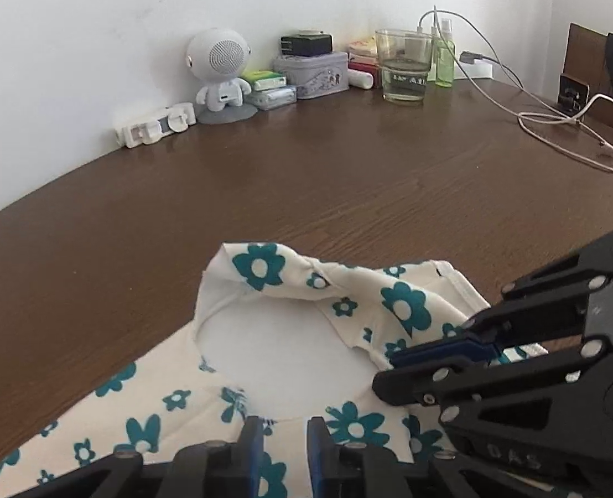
**Question:** Depth estimate for the point at column 504, row 402, please.
**Answer:** Around 11.0 centimetres

**Question:** I'd like the distance from the camera to the point at column 595, row 437.
**Answer:** Around 7.3 centimetres

**Question:** i need the depth for the point at column 536, row 409
**Answer:** Around 10.1 centimetres

**Question:** Tell me how far into the scene the point at column 204, row 39 sits, measured from the camera.
**Answer:** Around 48.6 centimetres

**Question:** Work out how far the point at column 557, row 477 is from the camera's viewpoint.
**Answer:** Around 8.3 centimetres

**Question:** Given the point at column 331, row 339 and the point at column 95, row 185, return the one closer to the camera.
**Answer:** The point at column 331, row 339

**Question:** distance the point at column 95, row 185 and the point at column 331, row 339
**Answer:** Around 35.1 centimetres

